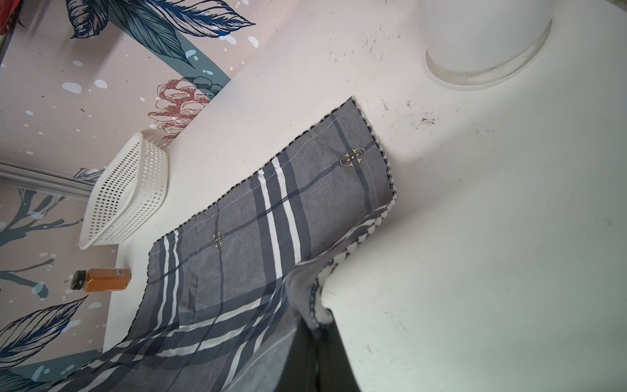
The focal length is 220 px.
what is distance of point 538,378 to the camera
The camera is 0.179 m from point 538,378.
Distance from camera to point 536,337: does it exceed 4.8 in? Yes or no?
Yes
